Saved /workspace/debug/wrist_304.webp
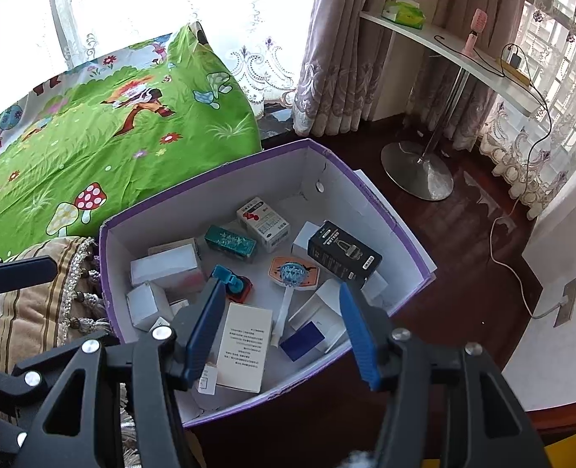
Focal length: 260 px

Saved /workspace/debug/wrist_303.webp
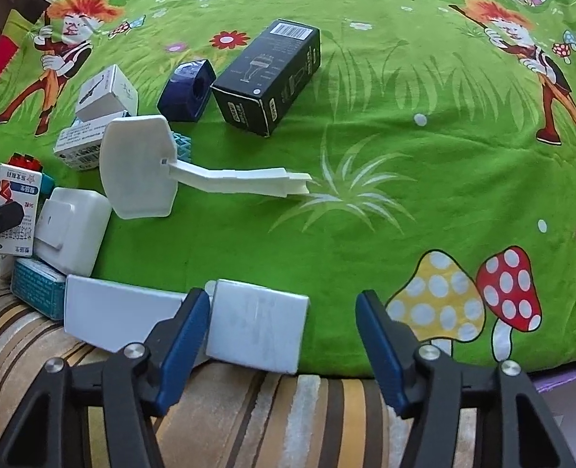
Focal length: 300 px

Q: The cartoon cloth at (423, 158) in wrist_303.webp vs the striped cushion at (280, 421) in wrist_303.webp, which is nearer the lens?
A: Of the cartoon cloth at (423, 158) in wrist_303.webp and the striped cushion at (280, 421) in wrist_303.webp, the shallower in depth is the striped cushion.
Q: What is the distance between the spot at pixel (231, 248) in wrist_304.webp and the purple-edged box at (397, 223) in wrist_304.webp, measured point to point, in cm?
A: Between the spot at pixel (231, 248) in wrist_304.webp and the purple-edged box at (397, 223) in wrist_304.webp, the distance is 21.2 centimetres.
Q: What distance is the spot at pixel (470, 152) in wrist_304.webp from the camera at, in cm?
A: The distance from the camera to the spot at pixel (470, 152) in wrist_304.webp is 125.1 centimetres.
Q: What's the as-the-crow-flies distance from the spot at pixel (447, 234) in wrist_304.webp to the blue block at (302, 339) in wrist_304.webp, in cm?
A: Measured in 3D, the distance from the spot at pixel (447, 234) in wrist_304.webp to the blue block at (302, 339) in wrist_304.webp is 105.3 centimetres.
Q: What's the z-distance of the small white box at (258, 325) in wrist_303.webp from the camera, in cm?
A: Relative to the camera, the small white box at (258, 325) in wrist_303.webp sits at a depth of 11.6 centimetres.
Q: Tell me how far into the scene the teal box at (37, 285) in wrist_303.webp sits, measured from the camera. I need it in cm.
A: The estimated depth of the teal box at (37, 285) in wrist_303.webp from the camera is 15.1 centimetres.
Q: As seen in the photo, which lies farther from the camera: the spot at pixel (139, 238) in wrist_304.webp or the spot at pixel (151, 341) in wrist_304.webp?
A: Looking at the spot at pixel (139, 238) in wrist_304.webp and the spot at pixel (151, 341) in wrist_304.webp, the one further back is the spot at pixel (139, 238) in wrist_304.webp.
